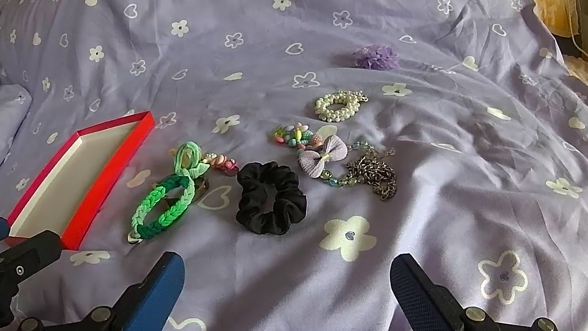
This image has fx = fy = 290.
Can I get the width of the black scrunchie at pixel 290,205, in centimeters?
roughly 5.4 centimeters

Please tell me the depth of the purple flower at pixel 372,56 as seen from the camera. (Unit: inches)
roughly 16.8 inches

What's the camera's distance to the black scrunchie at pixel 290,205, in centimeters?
roughly 22.1 centimeters

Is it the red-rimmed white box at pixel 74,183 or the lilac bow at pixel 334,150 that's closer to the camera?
the lilac bow

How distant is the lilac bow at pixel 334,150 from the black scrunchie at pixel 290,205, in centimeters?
roughly 8.3 centimeters

